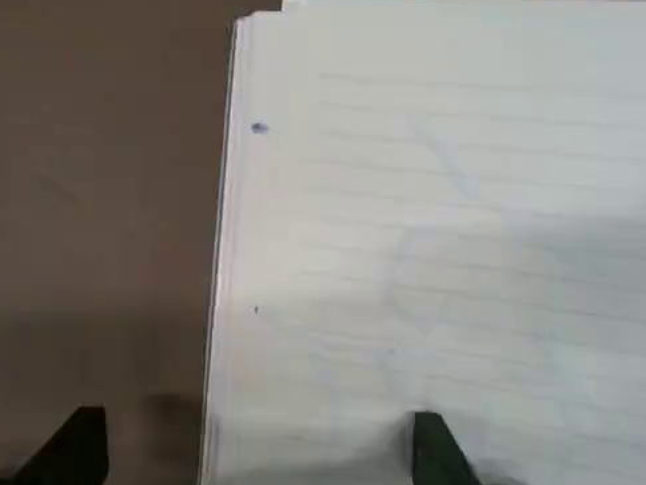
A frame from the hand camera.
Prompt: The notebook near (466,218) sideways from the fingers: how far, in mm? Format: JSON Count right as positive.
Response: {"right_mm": 57}

